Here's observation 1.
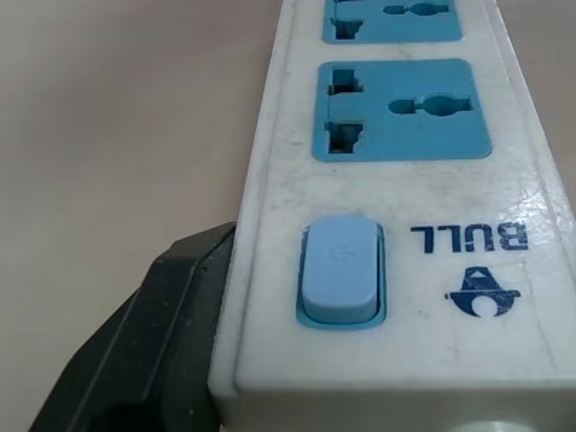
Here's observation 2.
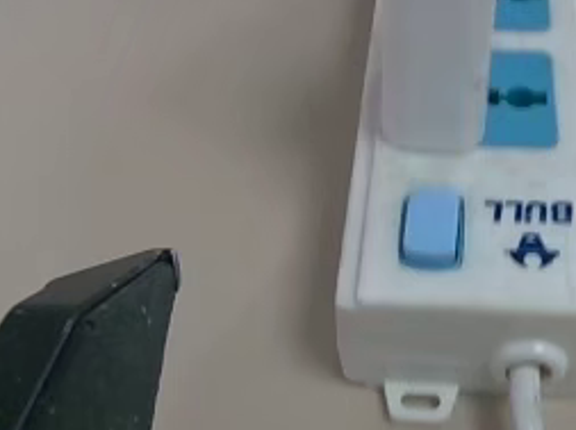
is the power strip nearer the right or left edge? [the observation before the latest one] Right
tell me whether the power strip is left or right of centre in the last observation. Right
